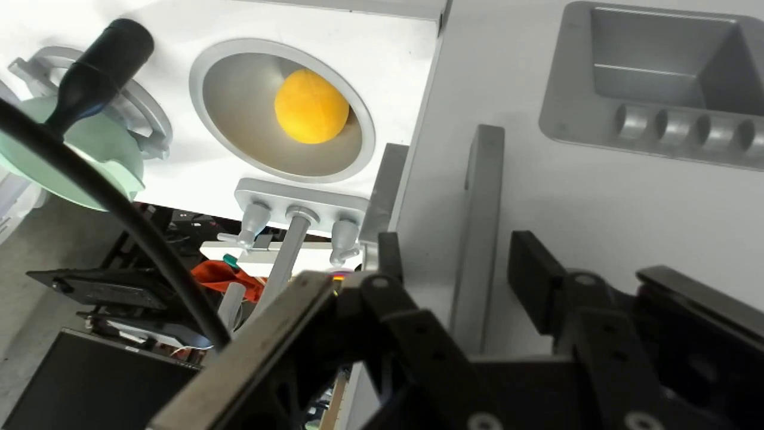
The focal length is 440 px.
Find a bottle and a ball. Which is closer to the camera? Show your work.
Bottle: at (108, 66), depth ≈ 30.8 cm
Ball: at (311, 106), depth ≈ 37.1 cm
Compare the depths: 30.8 < 37.1
Closer to the camera: bottle
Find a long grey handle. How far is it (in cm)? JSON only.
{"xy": [480, 227], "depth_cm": 17.2}
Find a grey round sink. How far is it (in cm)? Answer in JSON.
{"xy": [239, 107], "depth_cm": 39.8}
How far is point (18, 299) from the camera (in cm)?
195.1
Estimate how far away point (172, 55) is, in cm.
34.7
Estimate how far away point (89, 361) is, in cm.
191.7
